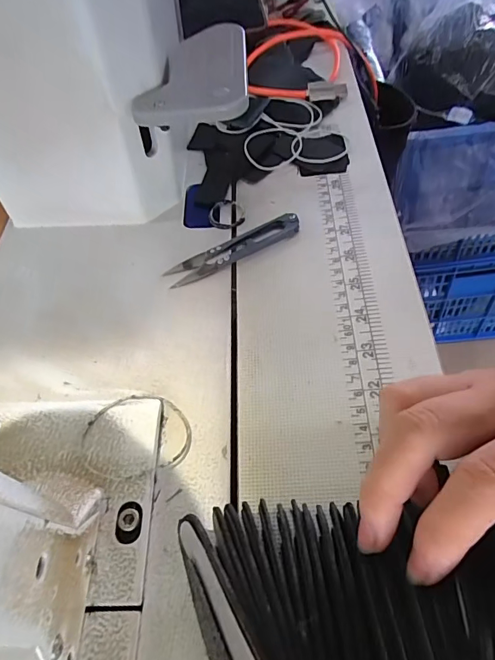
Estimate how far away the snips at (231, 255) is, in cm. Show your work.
Edge pixels: (164, 276), (296, 215)
Physical size ≈ 10.4 cm
Size in the image = √((296 − 164)² + (276 − 215)²) = 145 px
Focal length ≈ 430 px
Distance = focal length × physical size / size in the image = 430 × 10.4 / 145 = 30.8 cm
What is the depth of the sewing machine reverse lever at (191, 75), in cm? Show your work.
Edge pixels: (132, 101), (248, 100)
Physical size ≈ 7.5 cm
Size in the image = √((248 − 132)² + (101 − 100)²) = 116 px
Distance = focal length × physical size / size in the image = 430 × 7.5 / 116 = 27.8 cm
